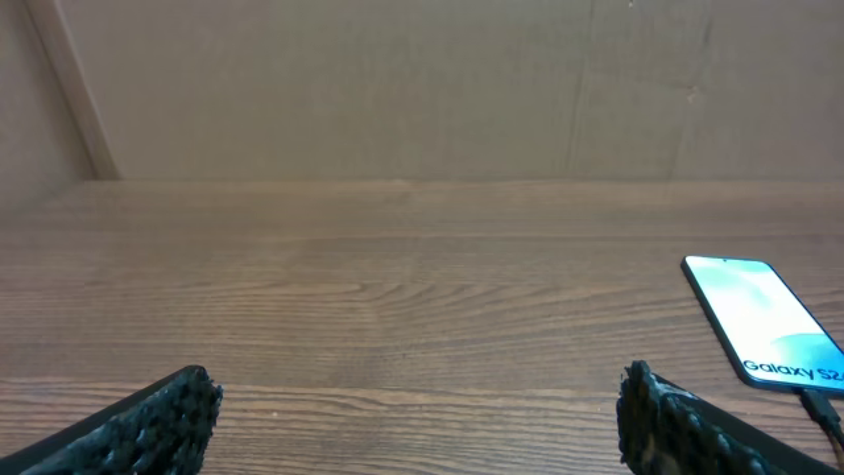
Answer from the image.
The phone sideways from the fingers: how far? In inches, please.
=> Right by 10.5 in.
